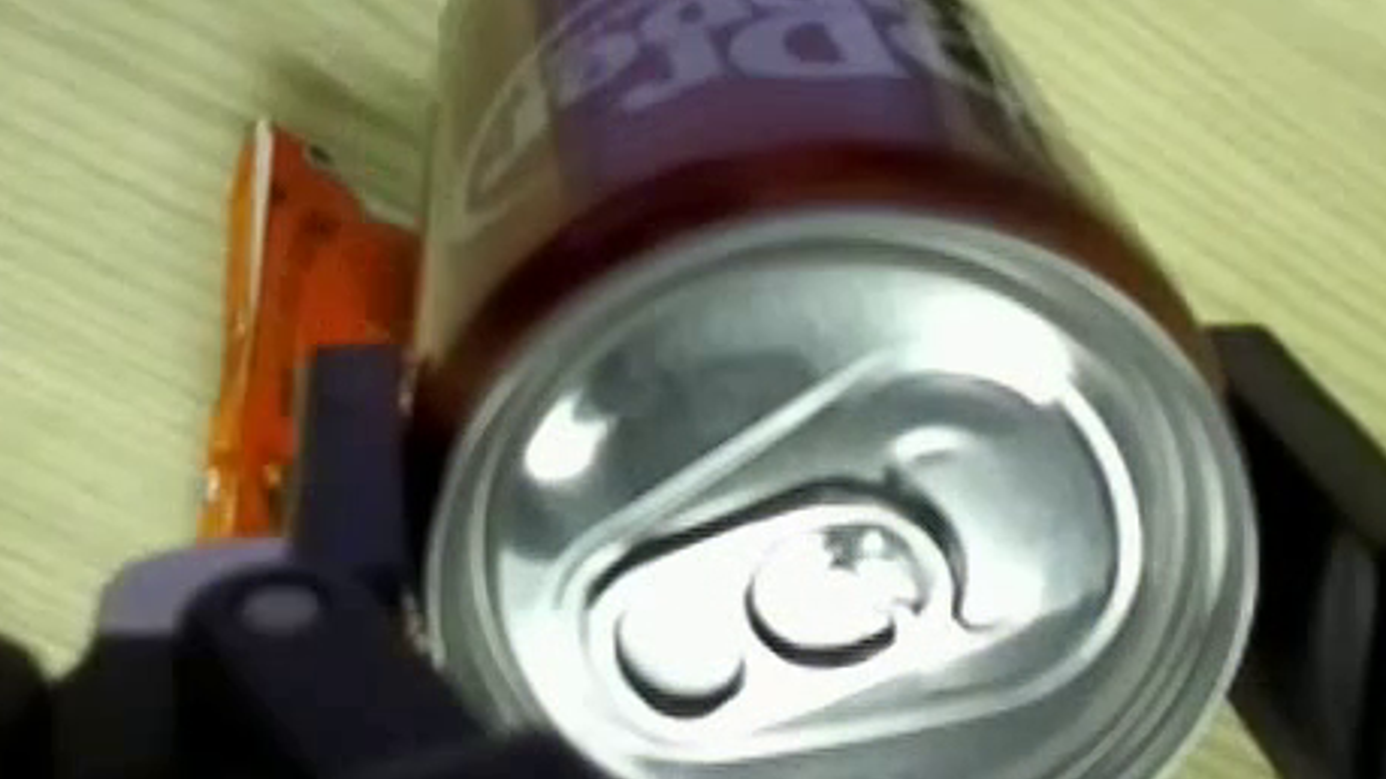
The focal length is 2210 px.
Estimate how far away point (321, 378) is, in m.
0.157
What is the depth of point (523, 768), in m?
0.103
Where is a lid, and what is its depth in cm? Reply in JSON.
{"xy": [840, 523], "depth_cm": 14.6}
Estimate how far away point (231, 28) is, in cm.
34.1
